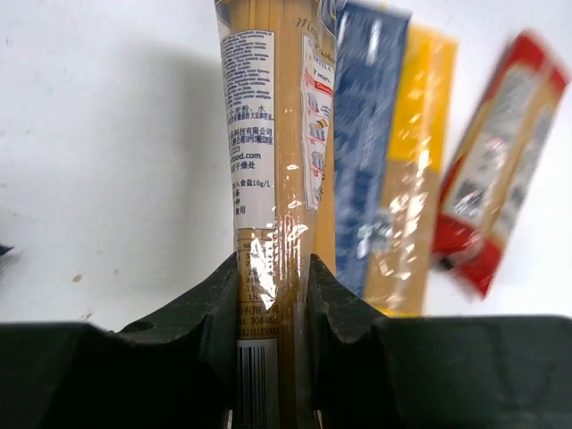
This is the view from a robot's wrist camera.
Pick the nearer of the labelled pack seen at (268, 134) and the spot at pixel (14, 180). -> It's the labelled pack seen at (268, 134).
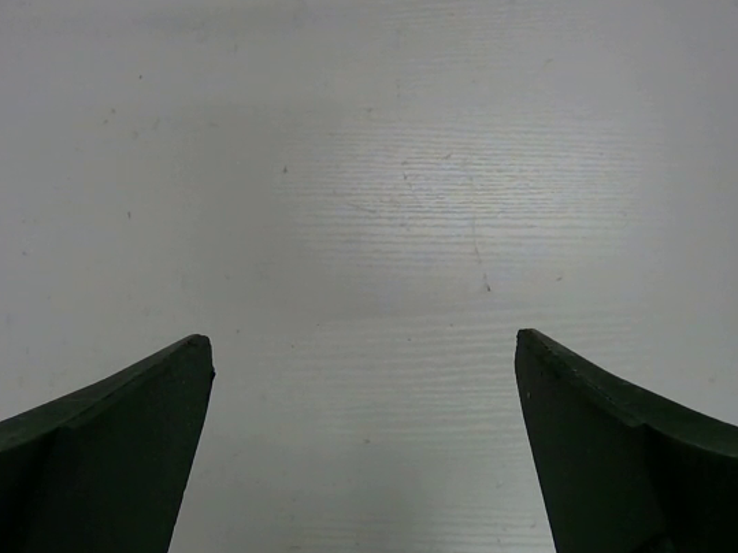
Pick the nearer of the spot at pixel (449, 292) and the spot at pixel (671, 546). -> It's the spot at pixel (671, 546).
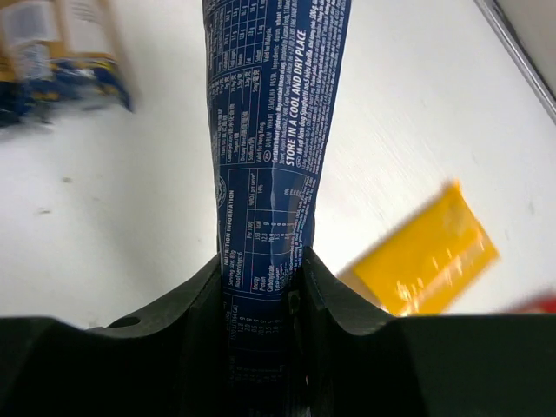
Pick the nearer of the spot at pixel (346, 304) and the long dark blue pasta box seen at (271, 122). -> It's the spot at pixel (346, 304).
